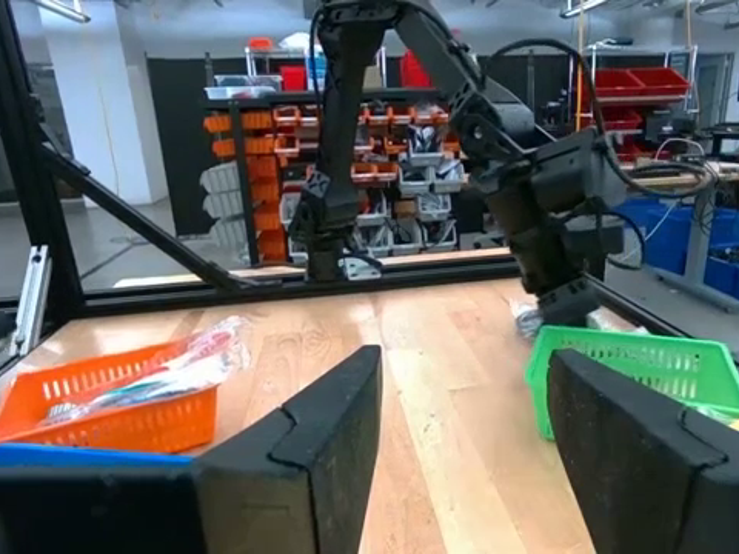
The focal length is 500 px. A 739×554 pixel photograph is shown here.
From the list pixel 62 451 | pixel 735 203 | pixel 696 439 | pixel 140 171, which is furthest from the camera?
pixel 140 171

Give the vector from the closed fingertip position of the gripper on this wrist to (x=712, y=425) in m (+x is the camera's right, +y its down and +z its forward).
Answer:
(0.028, 0.001, -0.043)

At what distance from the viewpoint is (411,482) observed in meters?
0.355

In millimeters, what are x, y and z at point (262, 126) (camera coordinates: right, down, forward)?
(-533, -756, 2580)

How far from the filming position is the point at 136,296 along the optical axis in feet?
2.526

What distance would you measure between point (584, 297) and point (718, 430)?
44.3 cm

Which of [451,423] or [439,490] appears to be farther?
[451,423]

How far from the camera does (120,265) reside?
136.42 inches

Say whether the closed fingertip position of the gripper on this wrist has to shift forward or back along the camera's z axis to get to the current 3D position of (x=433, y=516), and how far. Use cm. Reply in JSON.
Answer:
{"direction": "forward", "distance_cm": 21.5}

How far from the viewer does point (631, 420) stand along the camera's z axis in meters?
0.068

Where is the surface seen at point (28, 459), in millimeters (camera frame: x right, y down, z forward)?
(-216, 116, 334)

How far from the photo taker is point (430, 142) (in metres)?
2.384

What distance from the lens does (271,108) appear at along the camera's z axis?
255.0 cm

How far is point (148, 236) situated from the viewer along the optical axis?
71.9 centimetres

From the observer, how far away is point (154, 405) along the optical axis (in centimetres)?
39.3

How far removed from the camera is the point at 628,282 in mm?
3157

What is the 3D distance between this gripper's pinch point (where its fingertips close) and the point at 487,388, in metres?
0.381

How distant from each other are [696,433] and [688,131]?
405.0 centimetres

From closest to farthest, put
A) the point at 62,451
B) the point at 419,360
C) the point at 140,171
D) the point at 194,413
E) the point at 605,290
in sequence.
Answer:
the point at 62,451 < the point at 194,413 < the point at 419,360 < the point at 605,290 < the point at 140,171

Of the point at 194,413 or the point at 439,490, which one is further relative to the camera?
the point at 194,413

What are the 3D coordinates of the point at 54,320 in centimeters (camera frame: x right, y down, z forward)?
(-42.6, 6.0, 71.4)

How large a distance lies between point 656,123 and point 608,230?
348.9 cm

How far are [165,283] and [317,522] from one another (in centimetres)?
80.0

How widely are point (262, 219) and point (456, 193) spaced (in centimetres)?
102.6

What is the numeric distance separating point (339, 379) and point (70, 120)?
213.34 inches

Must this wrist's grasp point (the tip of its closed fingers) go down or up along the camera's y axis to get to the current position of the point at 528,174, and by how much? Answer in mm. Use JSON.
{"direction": "up", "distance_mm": 116}

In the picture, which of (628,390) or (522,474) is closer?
(628,390)
